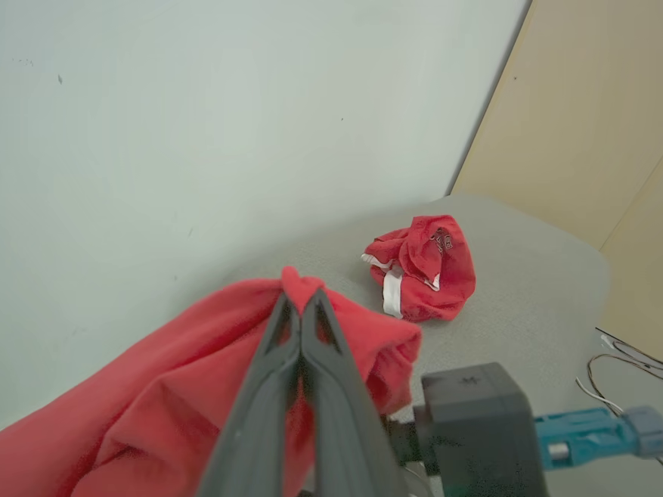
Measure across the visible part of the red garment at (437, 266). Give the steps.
Physical span ≈ 13.5 cm
Endpoints: (383, 289), (470, 253)
Span in pixels = √((470 − 383)² + (289 − 253)²) = 94 px
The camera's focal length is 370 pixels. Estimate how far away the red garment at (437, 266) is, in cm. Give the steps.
Depth = focal length × physical span ÷ span in pixels = 370 × 13.5 ÷ 94 = 53.1 cm
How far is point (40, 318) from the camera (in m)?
0.511
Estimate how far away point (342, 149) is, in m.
0.834
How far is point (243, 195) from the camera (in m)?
0.692
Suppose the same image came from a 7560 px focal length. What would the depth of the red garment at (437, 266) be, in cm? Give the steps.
Depth = focal length × physical span ÷ span in pixels = 7560 × 13.5 ÷ 94 = 1085.7 cm
